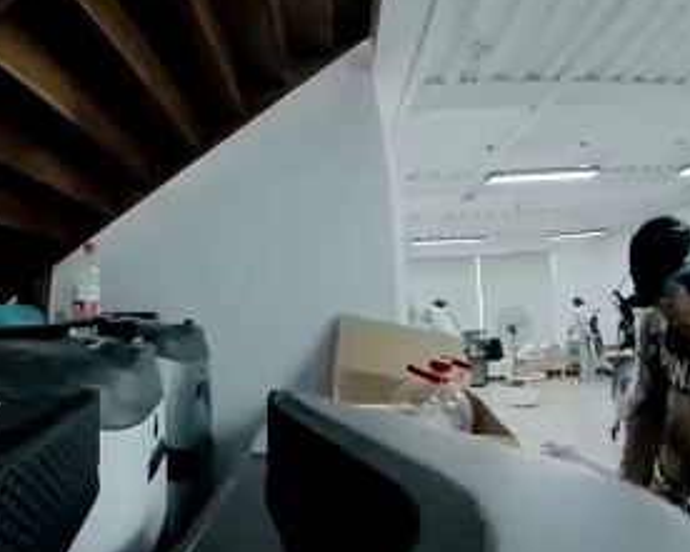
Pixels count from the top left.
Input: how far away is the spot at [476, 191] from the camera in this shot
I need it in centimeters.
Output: Its depth is about 427.0 centimeters.
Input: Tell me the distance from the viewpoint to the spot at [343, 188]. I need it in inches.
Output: 70.4 inches or so.
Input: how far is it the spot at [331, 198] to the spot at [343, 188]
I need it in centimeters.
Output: About 7.7 centimeters, straight-line.
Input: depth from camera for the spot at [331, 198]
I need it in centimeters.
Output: 177.6 centimeters from the camera.
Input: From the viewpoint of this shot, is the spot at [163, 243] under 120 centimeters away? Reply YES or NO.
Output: NO.
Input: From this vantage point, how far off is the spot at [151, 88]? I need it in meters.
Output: About 1.069 meters from the camera.
